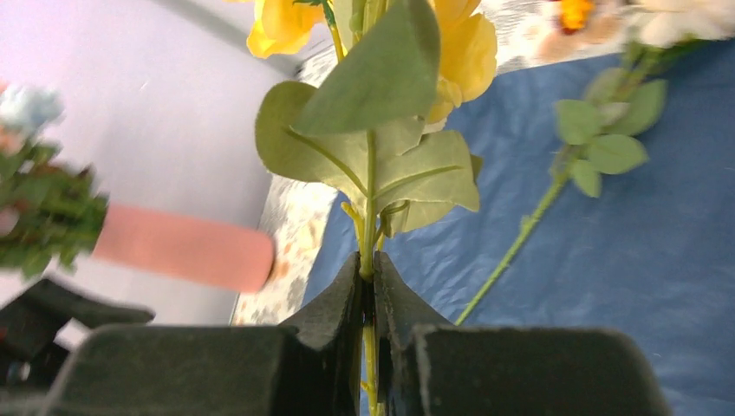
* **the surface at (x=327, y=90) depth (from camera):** 0.103 metres
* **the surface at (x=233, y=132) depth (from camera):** 0.859 metres
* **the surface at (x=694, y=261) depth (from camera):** 0.251 metres
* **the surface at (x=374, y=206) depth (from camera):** 0.124 metres
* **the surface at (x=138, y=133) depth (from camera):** 0.739 metres
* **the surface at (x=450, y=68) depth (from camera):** 0.135 metres
